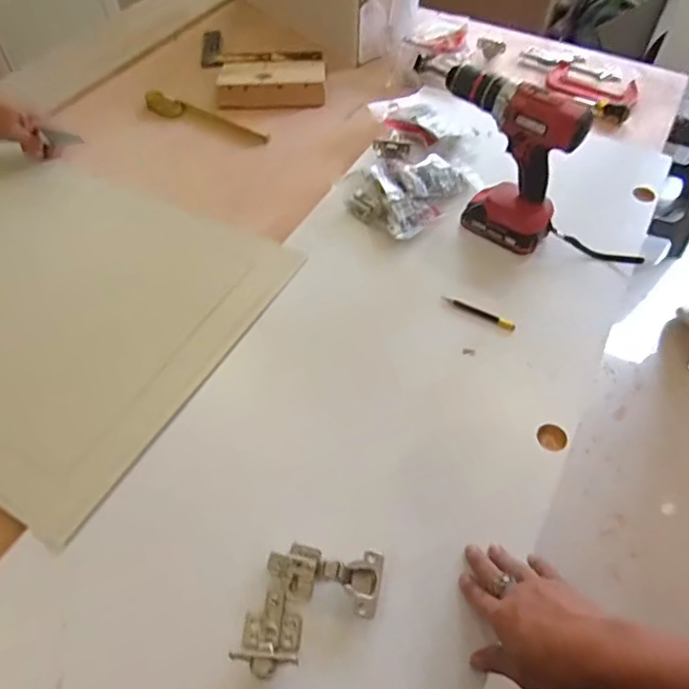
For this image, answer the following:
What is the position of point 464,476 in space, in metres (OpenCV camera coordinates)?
(0.134, 0.147, 0.627)

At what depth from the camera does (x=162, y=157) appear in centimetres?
95.0

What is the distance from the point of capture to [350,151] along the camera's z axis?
105.3cm

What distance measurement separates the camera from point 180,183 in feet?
2.959

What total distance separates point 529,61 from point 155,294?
934 millimetres

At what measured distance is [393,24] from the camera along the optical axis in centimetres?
115.6

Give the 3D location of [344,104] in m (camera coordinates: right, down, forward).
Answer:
(-0.001, -0.473, 1.107)

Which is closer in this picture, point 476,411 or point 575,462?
point 476,411

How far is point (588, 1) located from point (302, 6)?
1755 millimetres

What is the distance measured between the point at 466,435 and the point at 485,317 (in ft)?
0.590

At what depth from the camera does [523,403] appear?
2.242 ft

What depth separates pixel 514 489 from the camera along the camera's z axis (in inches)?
24.21

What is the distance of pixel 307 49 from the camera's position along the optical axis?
1.206 meters

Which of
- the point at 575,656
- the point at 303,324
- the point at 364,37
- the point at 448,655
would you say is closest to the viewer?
the point at 575,656

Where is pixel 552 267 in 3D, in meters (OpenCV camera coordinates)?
(0.298, -0.110, 0.807)

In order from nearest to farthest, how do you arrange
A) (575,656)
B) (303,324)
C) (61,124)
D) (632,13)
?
1. (575,656)
2. (303,324)
3. (61,124)
4. (632,13)

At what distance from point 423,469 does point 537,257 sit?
37.6cm

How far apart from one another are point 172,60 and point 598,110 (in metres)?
0.858

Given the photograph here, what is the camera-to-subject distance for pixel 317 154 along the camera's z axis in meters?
1.040

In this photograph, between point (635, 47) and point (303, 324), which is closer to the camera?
point (303, 324)

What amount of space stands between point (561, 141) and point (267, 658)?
650 mm

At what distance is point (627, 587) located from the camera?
4.241 feet

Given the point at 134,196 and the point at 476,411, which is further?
the point at 134,196
